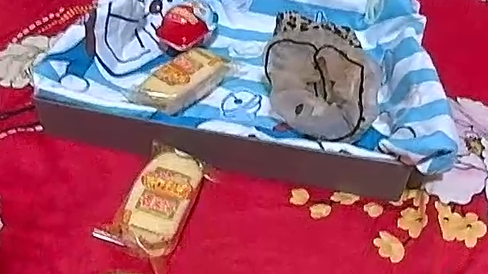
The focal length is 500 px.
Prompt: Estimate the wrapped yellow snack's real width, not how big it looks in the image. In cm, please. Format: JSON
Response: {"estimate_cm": 4.5}

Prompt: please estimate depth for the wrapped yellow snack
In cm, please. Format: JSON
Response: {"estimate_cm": 32.5}

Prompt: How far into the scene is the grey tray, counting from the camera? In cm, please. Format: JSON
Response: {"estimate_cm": 36.6}

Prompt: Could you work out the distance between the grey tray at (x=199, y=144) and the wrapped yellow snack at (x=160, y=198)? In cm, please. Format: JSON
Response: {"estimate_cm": 5.9}

